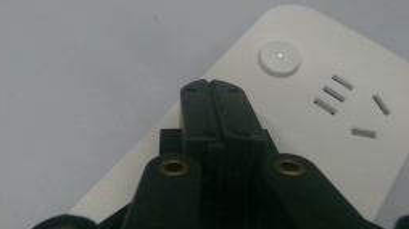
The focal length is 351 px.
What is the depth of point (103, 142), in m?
0.14
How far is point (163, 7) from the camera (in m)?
0.18
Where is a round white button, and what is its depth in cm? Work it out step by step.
Location: (279, 57)
Endpoints: (260, 58), (300, 58)
Apparent size = 300 - 260 = 40 px
Real size ≈ 1.4 cm
Depth = focal length × real size / apparent size = 351 × 1.4 / 40 = 12.3 cm
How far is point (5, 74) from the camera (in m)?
0.16
